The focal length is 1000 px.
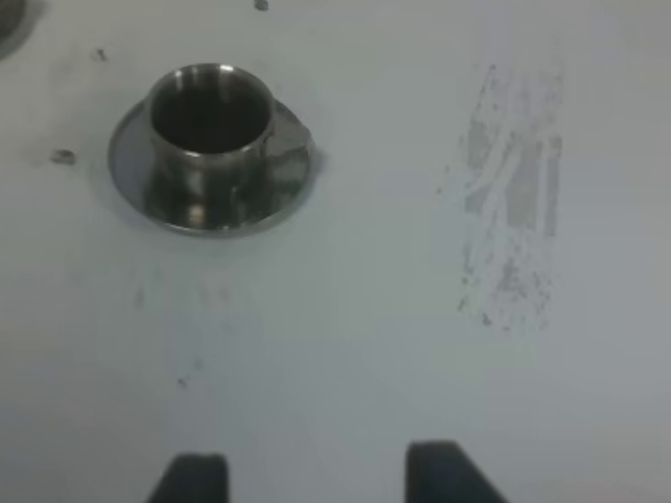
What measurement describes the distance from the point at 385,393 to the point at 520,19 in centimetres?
25.4

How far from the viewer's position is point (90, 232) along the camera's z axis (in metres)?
0.444

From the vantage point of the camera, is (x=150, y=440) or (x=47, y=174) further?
(x=47, y=174)

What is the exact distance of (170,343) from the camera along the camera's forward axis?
411 mm

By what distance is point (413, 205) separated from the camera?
18.53 inches

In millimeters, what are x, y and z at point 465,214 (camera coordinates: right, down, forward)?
(60, -17, 470)

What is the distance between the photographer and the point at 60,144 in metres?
0.474

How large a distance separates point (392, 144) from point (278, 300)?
4.36 inches

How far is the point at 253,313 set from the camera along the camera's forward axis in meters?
0.424

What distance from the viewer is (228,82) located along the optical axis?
0.456 meters

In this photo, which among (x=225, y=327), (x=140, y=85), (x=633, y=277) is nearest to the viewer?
(x=225, y=327)

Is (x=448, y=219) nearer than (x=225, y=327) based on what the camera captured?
No

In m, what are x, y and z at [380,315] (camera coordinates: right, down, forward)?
(0.019, 0.027, 0.430)

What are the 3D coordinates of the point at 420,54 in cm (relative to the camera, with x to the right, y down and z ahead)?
(4.5, -10.5, 53.7)

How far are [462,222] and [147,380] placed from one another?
6.42 inches

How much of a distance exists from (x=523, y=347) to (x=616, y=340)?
40mm

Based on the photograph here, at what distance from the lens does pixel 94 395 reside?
39.3 cm

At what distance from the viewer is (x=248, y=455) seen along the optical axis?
0.384 metres

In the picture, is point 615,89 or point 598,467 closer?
point 598,467

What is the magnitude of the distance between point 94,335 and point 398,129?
18.6 cm

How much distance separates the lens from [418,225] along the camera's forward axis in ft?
1.519

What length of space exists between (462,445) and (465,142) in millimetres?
166

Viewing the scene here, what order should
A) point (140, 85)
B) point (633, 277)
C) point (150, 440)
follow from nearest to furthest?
point (150, 440)
point (633, 277)
point (140, 85)
